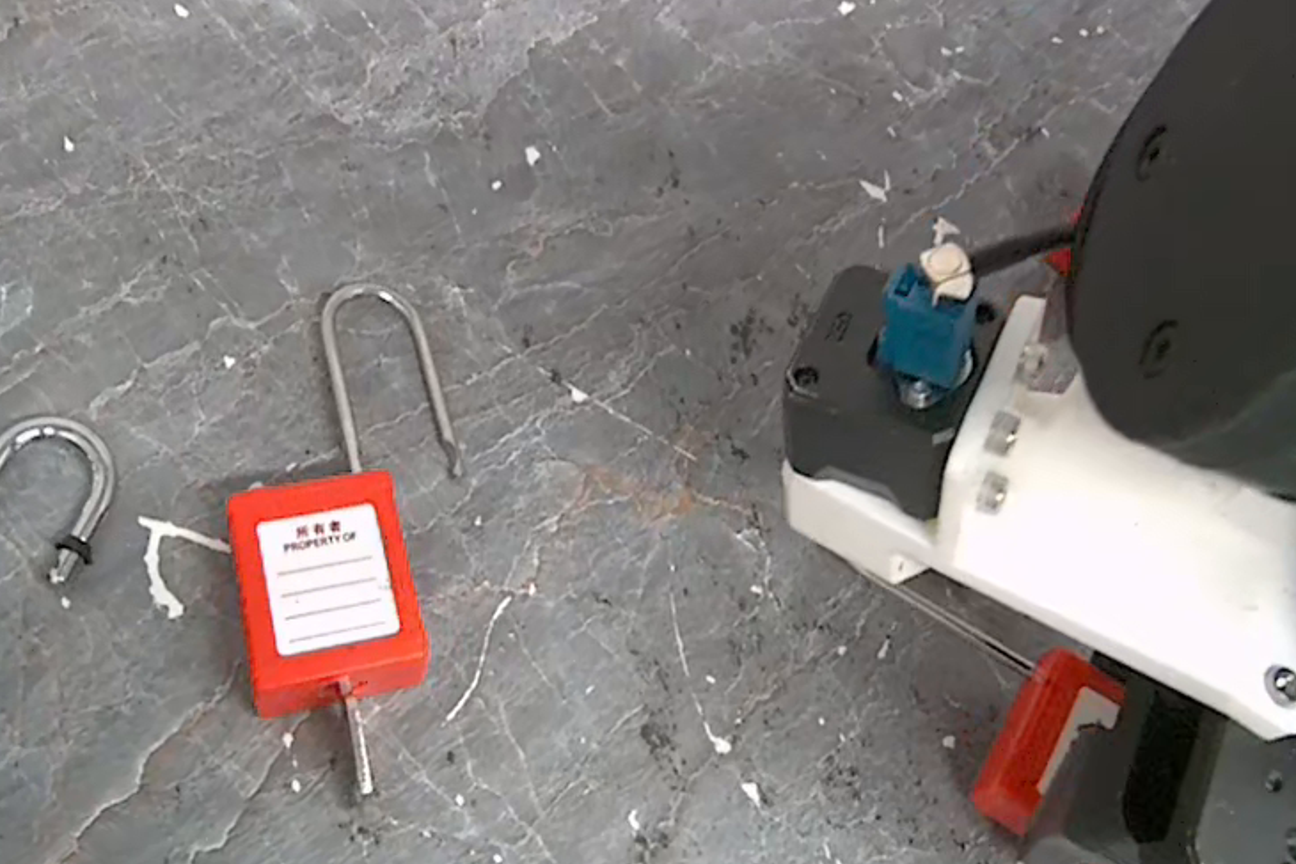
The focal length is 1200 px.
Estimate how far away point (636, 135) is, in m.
0.374
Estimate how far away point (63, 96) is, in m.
0.341
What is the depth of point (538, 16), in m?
0.390
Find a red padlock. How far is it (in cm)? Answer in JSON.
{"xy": [325, 575], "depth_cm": 26.9}
